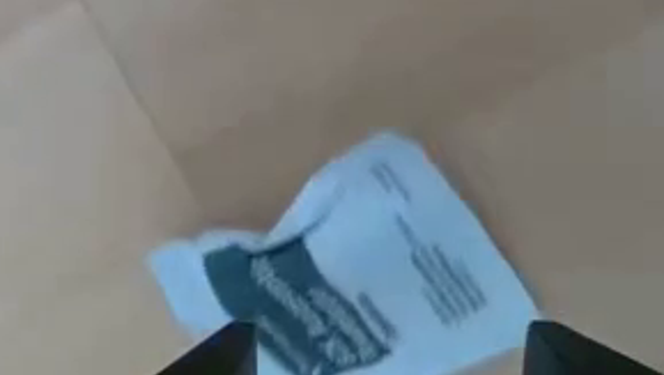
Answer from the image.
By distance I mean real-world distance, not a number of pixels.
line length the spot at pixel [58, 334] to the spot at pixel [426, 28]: 3.6 inches.
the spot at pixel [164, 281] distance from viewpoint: 5.4 inches.
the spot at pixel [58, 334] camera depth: 5.7 inches.
